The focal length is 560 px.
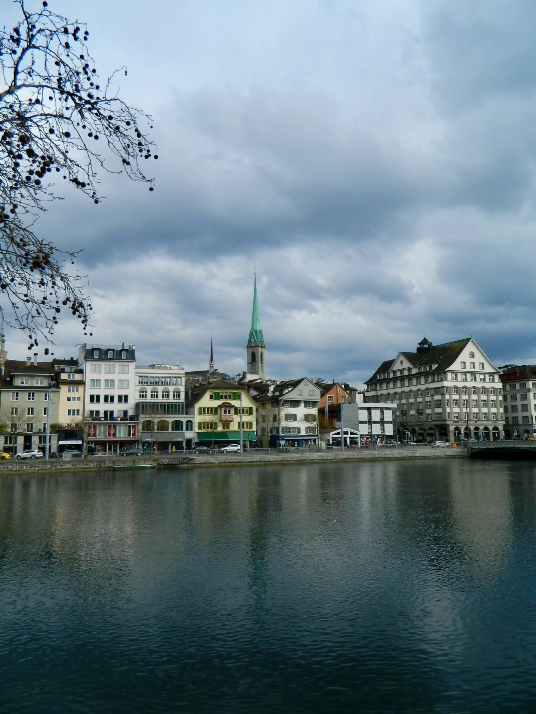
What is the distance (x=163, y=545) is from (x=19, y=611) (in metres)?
8.73

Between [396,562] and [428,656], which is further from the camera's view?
[396,562]

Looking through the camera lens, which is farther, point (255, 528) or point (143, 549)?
point (255, 528)

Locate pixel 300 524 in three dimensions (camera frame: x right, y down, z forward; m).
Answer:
(1.78, 9.07, 30.27)

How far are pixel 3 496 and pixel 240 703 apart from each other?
120ft

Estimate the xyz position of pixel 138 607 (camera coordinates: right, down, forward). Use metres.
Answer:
(-4.01, 7.78, 17.31)

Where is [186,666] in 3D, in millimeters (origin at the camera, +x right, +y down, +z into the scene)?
(-1970, 7471, 13445)

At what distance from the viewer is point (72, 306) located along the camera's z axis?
8312 millimetres

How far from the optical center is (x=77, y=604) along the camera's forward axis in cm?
1769

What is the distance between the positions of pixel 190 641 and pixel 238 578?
5.28m

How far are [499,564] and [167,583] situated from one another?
1279 cm

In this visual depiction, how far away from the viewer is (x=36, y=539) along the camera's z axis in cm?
2678

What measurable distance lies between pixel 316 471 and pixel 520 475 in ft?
72.8

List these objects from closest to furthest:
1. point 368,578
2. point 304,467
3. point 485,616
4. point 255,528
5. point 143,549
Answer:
point 485,616 → point 368,578 → point 143,549 → point 255,528 → point 304,467

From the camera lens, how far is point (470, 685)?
40.8 feet

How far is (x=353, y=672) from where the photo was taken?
42.9 ft

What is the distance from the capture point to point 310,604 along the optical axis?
17.4 meters

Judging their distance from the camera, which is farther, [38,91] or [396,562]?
[396,562]

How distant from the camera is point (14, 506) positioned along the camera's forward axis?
37.2m

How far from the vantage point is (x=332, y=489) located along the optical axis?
46.8 meters

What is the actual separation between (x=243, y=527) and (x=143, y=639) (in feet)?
48.1

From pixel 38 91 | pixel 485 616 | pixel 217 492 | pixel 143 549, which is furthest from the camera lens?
pixel 217 492

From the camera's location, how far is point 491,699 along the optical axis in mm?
11852
